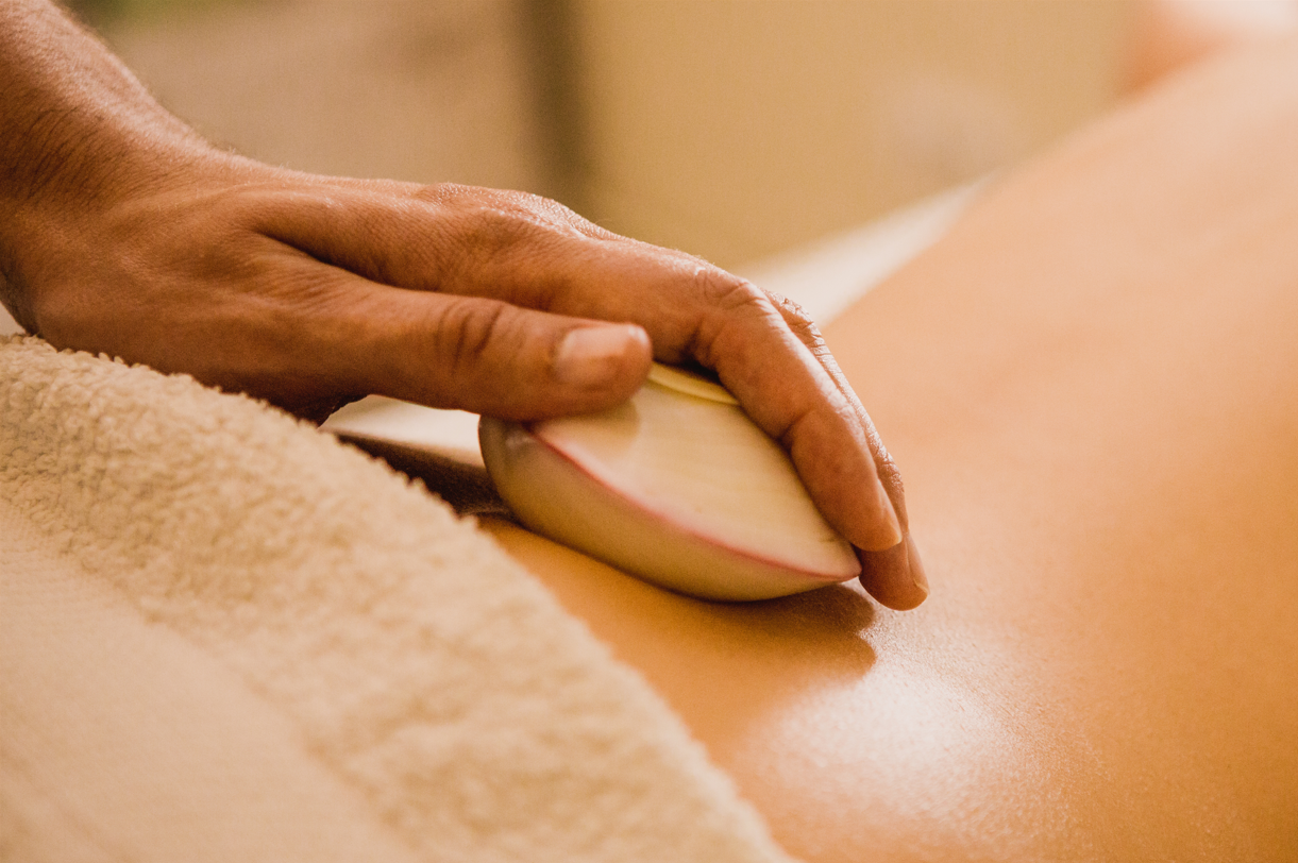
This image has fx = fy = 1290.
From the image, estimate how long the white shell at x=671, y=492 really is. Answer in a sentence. The longest visible dimension of the white shell at x=671, y=492 is 7 cm.
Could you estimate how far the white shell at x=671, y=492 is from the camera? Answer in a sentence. Along the camera's viewing axis, the white shell at x=671, y=492 is 23 cm out.
